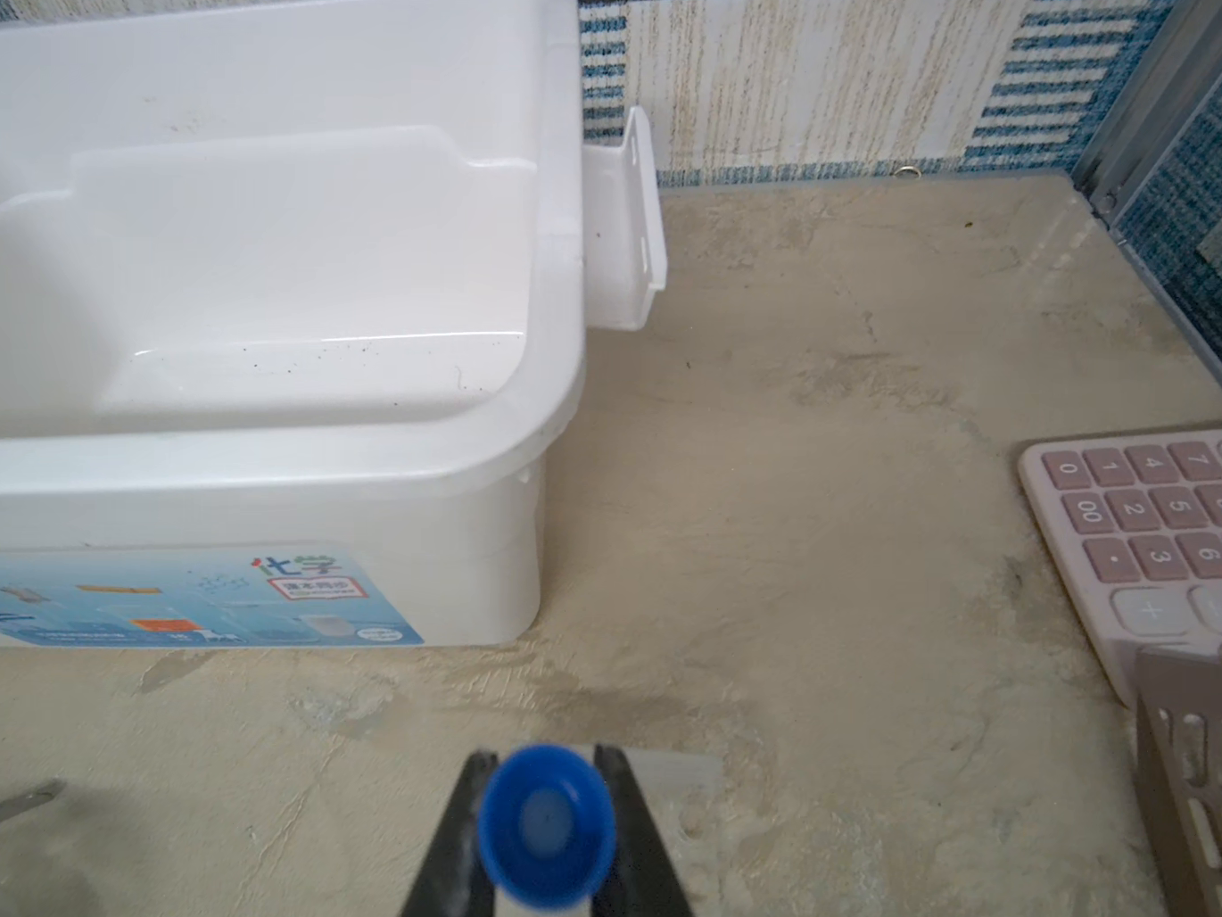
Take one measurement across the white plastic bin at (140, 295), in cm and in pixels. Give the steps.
Actual size ≈ 25.1 cm
Edges: (180, 14), (182, 644)
Size in pixels = √((182 − 180)² + (644 − 14)²) = 630 px
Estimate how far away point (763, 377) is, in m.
0.346
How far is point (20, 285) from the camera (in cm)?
32.2
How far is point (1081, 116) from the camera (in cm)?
43.0
